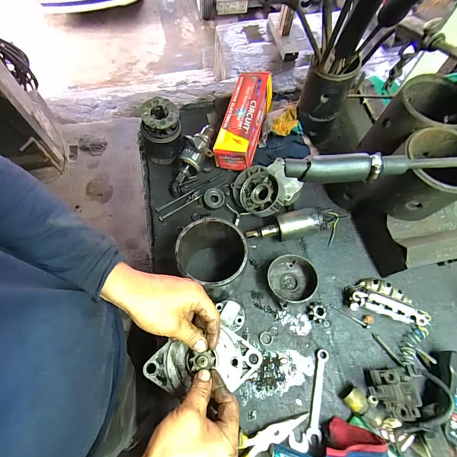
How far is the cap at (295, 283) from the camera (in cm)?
45.6
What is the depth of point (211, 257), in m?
0.391
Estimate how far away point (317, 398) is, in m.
0.400
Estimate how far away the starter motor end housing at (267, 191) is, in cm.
51.8
